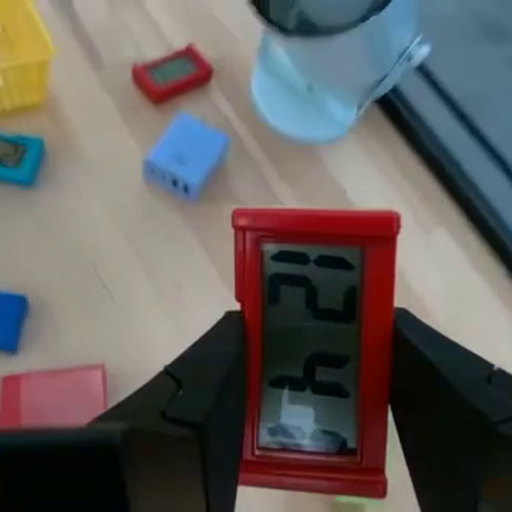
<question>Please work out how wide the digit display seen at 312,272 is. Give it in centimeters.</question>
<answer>2.0</answer>
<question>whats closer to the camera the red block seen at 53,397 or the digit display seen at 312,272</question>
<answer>digit display</answer>
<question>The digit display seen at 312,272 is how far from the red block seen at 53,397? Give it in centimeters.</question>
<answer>22.4</answer>
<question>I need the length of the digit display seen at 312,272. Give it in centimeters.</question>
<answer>4.3</answer>
